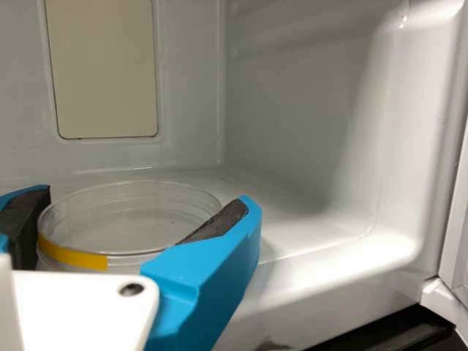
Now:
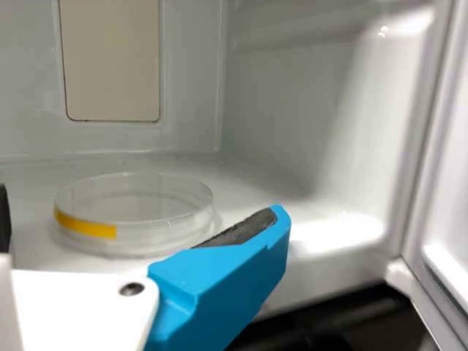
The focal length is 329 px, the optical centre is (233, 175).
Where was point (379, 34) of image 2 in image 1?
[399, 25]
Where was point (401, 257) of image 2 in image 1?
[438, 277]
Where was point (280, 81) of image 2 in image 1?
[285, 86]
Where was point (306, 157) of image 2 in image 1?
[319, 167]
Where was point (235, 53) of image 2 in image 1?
[235, 61]
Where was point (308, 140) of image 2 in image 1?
[321, 148]
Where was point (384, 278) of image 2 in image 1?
[420, 302]
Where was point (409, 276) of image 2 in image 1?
[449, 299]
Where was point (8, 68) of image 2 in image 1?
out of view
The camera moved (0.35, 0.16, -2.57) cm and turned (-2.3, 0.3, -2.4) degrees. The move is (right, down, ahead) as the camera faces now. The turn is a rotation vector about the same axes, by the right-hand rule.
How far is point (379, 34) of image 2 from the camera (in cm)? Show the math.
Same point in image 1: (399, 25)
Lens distortion: small
Without the rotation = (399, 25) rotated by (2.3, -0.3, 2.4) degrees = (406, 16)
Shift in x = 406 - 379 = 27 px
Pixels from centre = 406 - 233 = 173 px
Depth = (focal length * move right - pixels from centre * move ahead) / shift = (329 * 0.35 - 173 * (-2.57)) / 27 = (115.15 - (-444.61)) / 27 = 559.76 / 27 = 20.7 cm
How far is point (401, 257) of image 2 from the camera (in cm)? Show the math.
Same point in image 1: (438, 277)
Lens distortion: small
Without the rotation = (438, 277) rotated by (2.3, -0.3, 2.4) degrees = (429, 271)
Shift in x = 429 - 401 = 28 px
Pixels from centre = 429 - 233 = 196 px
Depth = (focal length * move right - pixels from centre * move ahead) / shift = (329 * 0.35 - 196 * (-2.57)) / 28 = (115.15 - (-503.72)) / 28 = 618.87 / 28 = 22.1 cm
